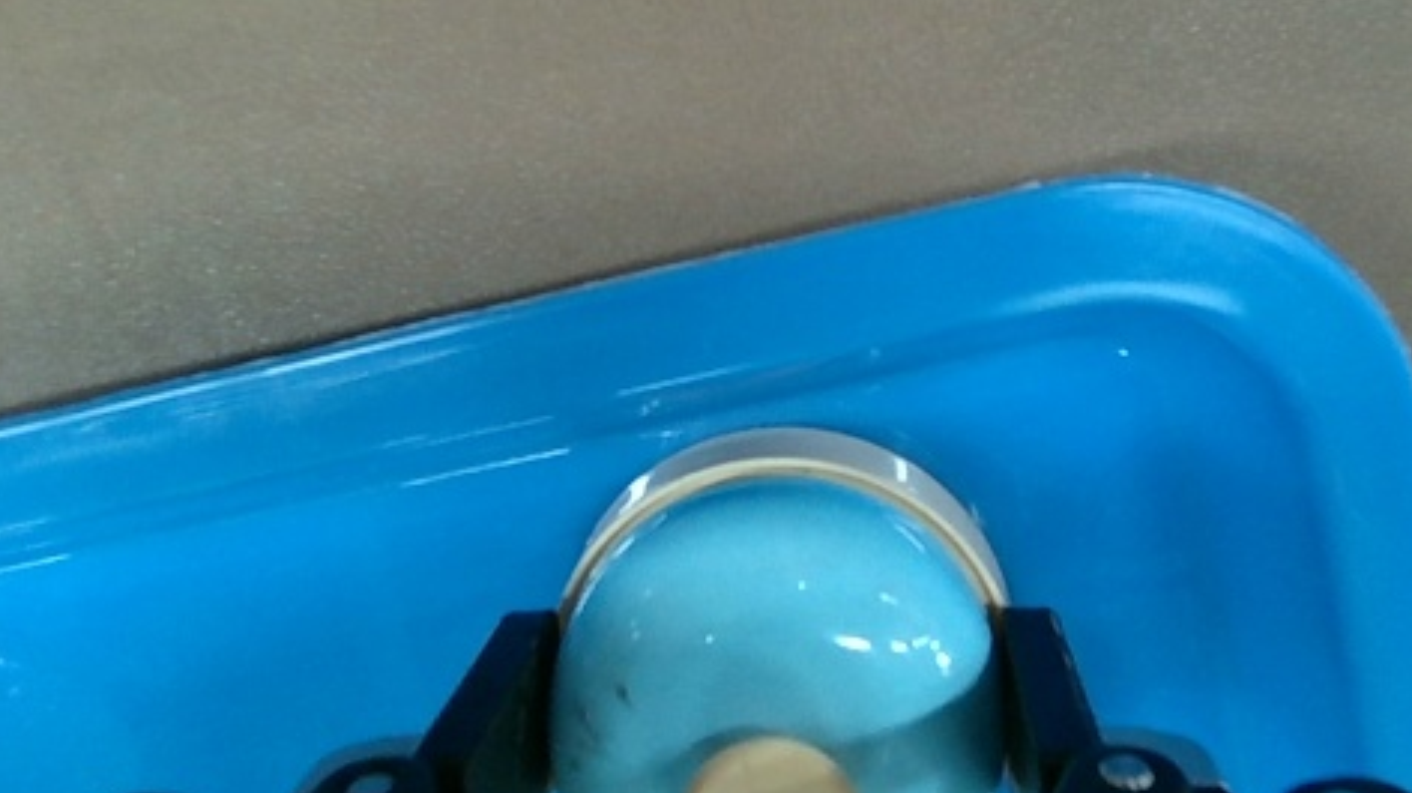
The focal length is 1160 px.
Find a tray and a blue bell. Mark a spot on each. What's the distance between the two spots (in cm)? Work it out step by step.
Tray: at (1293, 300), depth ≈ 13.2 cm
Blue bell: at (788, 638), depth ≈ 13.1 cm
Gap in the image plane ≈ 6.9 cm
Depth gap = 13.2 − 13.1 = 0.1 cm
Total distance = √(gap in the image plane² + depth gap²) = √(6.9² + 0.1²) = 6.9 cm
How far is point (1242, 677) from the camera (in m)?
0.160
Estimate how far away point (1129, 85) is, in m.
0.161
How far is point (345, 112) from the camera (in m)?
0.166
